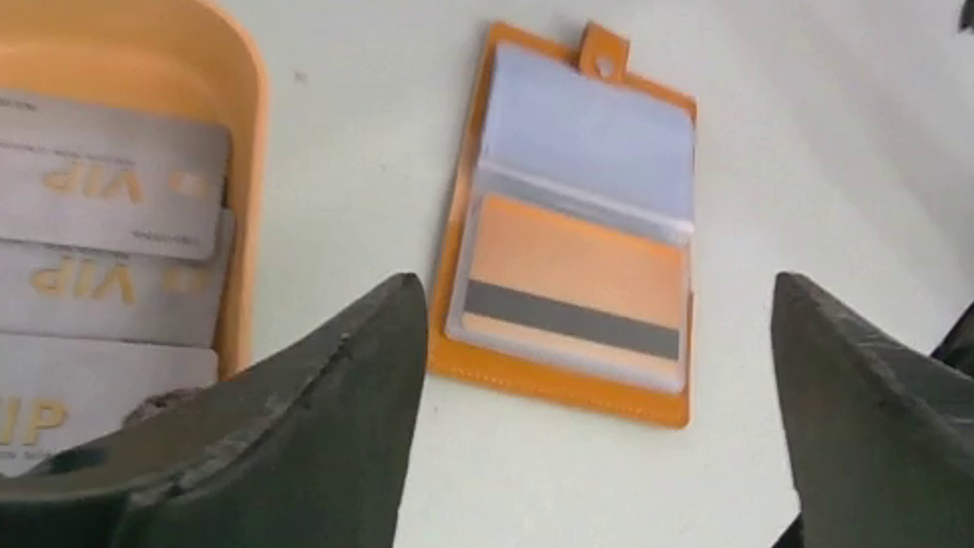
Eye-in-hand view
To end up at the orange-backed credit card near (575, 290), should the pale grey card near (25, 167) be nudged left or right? right
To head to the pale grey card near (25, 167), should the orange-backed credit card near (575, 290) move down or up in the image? up
